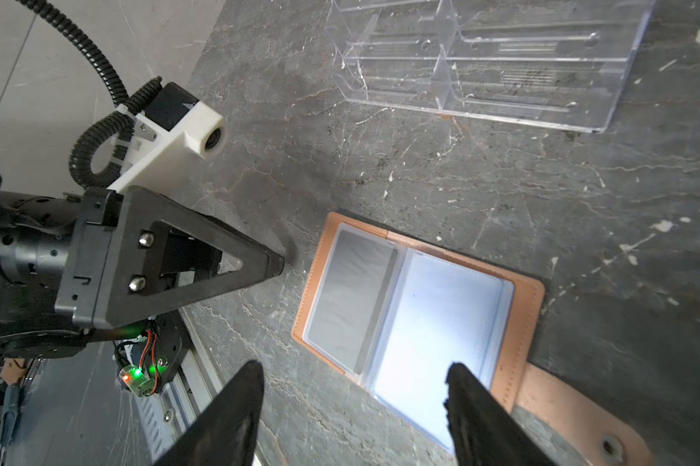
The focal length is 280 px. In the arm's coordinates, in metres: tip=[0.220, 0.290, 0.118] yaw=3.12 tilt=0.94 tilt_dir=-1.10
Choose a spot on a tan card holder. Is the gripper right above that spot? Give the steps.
Tan card holder: pixel (524, 385)
Spot straight below the gripper: (440, 346)
Error right in the picture ~ 0.041 m
Error up in the picture ~ -0.016 m
Picture right, in the arm's axes = (cos(yaw), sin(yaw)) = (cos(3.12), sin(3.12)) = (-1.000, 0.022)
Picture up, in the arm's axes = (-sin(yaw), cos(yaw)) = (-0.022, -1.000)
Move = error right * picture right + error up * picture up = 0.041 * (-1.000, 0.022) + (-0.016) * (-0.022, -1.000) = (-0.041, 0.017) m
Goal = tip + move = (0.220, 0.290) + (-0.041, 0.017) = (0.179, 0.307) m
Distance to move = sqrt((-0.041)**2 + 0.017**2) = 0.044 m
Lined up (within 0.02 m)? 0.044 >= 0.02, so no
